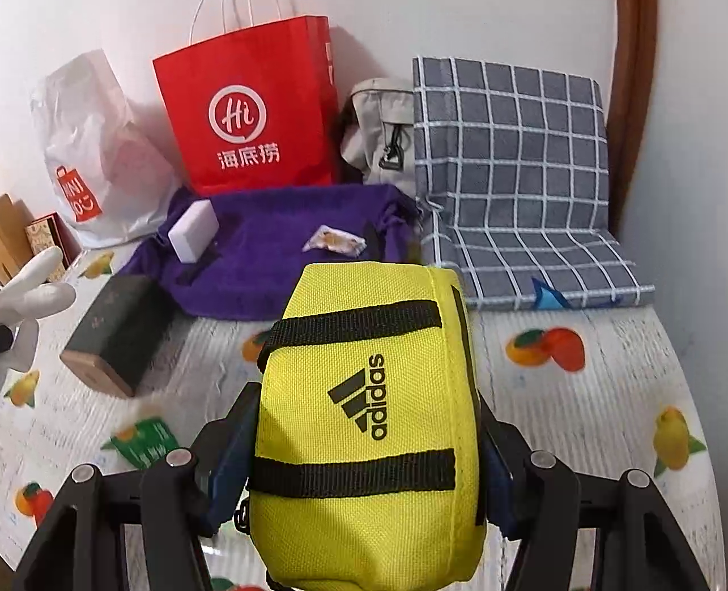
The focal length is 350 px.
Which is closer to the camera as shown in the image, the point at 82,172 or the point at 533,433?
the point at 533,433

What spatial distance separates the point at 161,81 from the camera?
36.0 cm

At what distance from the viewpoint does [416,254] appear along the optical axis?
1.266ft

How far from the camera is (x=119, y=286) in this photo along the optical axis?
1.025 feet

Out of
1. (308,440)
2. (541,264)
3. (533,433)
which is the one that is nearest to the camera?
(308,440)

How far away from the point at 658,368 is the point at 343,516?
0.355m

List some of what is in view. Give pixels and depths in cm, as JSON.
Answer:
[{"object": "beige pouch", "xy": [382, 130], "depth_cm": 42.8}, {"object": "white block", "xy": [192, 229], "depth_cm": 40.7}, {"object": "yellow pouch", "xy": [371, 424], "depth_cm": 8.9}, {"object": "crinkly green packet", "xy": [144, 439], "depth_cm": 23.4}, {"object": "grey checked cushion", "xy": [512, 153], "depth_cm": 36.2}, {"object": "fuzzy purple cloth", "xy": [263, 249], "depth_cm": 42.6}]

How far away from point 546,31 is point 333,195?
0.437 m

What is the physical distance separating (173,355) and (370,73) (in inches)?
18.69

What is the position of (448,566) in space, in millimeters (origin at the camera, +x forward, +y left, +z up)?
(66, -21, -67)

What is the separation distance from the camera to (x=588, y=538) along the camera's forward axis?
0.166 metres

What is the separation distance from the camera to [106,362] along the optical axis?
0.250 metres

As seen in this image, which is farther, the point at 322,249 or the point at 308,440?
the point at 322,249

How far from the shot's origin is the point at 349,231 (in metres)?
0.430

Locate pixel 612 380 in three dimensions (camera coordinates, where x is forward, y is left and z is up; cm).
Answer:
(25.8, -23.1, -7.8)

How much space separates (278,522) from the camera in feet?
0.250

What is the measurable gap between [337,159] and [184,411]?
14.95 inches

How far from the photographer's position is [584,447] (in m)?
0.220
